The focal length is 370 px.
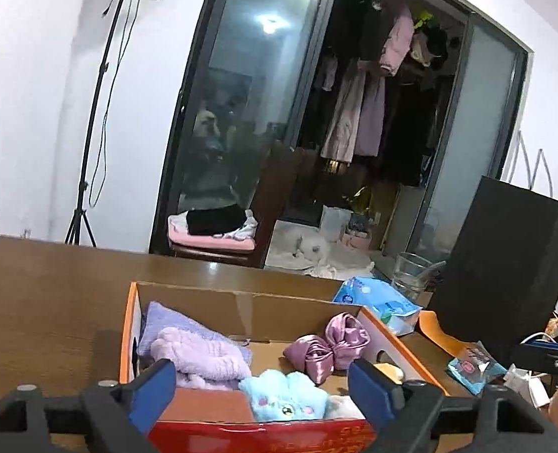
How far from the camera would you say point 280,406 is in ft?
1.04

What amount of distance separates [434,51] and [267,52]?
1.66 m

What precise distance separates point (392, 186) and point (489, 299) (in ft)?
10.49

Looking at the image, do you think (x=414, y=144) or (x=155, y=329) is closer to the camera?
(x=155, y=329)

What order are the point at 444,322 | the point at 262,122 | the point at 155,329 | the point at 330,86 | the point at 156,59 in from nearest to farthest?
the point at 155,329 → the point at 444,322 → the point at 156,59 → the point at 262,122 → the point at 330,86

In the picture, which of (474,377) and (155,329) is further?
(474,377)

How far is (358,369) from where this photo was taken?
0.13m

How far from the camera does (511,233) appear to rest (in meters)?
0.59

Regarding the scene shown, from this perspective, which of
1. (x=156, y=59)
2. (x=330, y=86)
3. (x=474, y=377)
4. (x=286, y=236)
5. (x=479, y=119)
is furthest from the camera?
(x=286, y=236)

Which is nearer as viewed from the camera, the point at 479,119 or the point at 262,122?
the point at 262,122

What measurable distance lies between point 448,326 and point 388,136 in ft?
9.52

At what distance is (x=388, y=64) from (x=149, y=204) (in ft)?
6.21

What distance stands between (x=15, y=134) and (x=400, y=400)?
148.2 centimetres

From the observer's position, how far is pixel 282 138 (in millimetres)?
2063

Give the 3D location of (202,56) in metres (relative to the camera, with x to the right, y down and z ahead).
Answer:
(-0.381, -0.890, 1.768)

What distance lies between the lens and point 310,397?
338 mm

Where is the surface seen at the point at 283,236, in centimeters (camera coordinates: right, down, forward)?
(4.1, 8.7, 339.4)

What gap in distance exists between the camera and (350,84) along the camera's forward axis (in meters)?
3.11

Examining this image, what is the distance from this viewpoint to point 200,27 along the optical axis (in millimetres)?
1712

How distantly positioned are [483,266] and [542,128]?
252.3 cm

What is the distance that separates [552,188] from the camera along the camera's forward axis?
2382 millimetres

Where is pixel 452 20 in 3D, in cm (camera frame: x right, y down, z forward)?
(133.8, -163.9, 235.1)

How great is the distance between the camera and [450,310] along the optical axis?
70.1 centimetres
